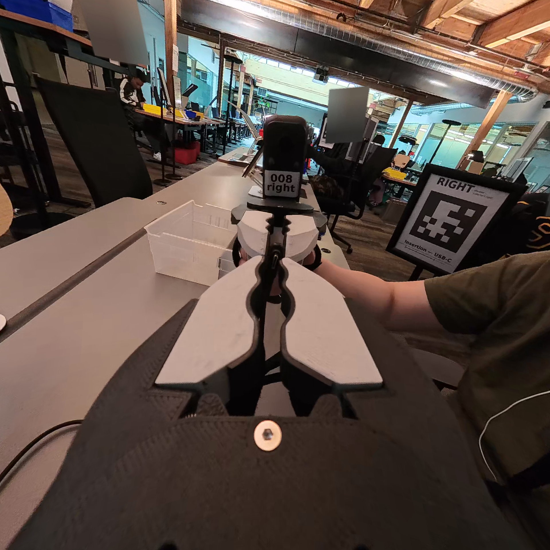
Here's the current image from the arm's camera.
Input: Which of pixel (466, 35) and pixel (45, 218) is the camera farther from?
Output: pixel (466, 35)
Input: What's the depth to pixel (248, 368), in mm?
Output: 70 millimetres
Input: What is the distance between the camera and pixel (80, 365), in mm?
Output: 294 millimetres
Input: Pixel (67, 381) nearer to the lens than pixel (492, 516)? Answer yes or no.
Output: no
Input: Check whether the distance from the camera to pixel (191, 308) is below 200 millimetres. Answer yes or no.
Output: yes
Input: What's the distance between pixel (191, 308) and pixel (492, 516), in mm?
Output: 92 millimetres
